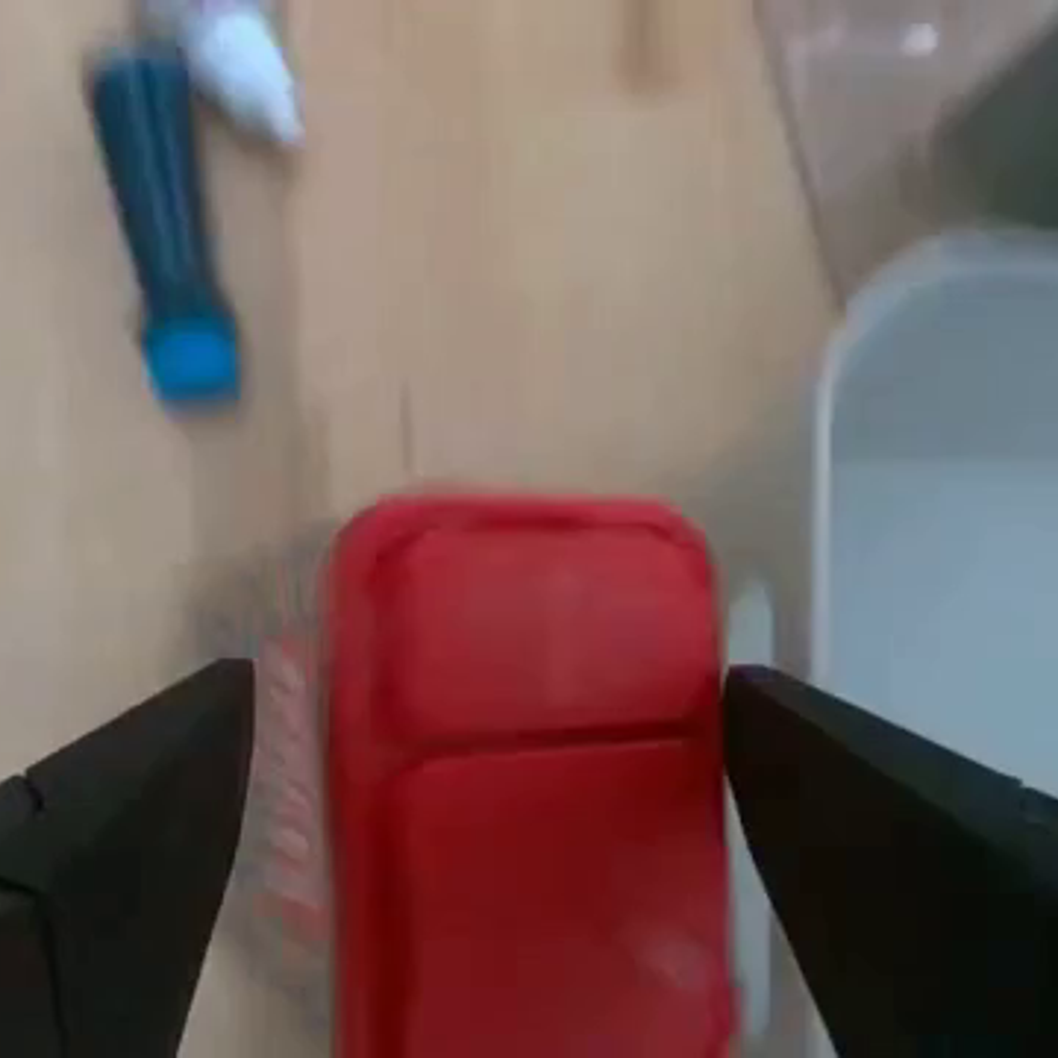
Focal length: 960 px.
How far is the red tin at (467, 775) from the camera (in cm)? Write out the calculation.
Real span ≈ 4.1 cm
Opposite edges: (327, 775), (721, 775)
Span in the image = 721 - 327 = 394 px
Distance = focal length × real span / span in the image = 960 × 4.1 / 394 = 10.0 cm
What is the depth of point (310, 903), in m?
0.17
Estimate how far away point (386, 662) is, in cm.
9.2
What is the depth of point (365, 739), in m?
0.09
